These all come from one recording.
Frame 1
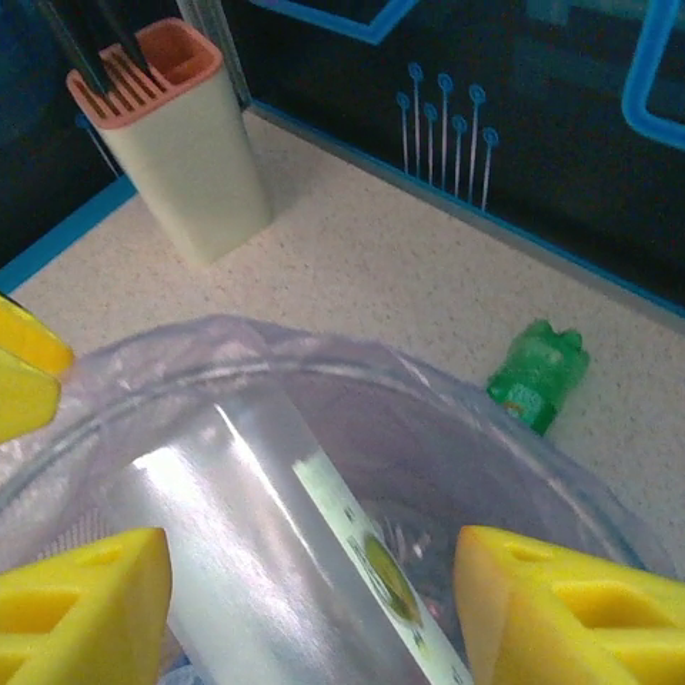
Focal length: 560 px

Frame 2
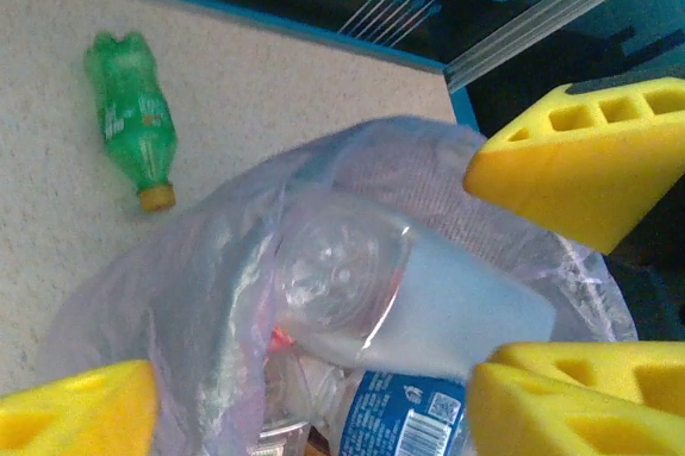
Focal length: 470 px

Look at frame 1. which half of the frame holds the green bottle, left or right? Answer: right
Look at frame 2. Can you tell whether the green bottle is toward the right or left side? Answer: left
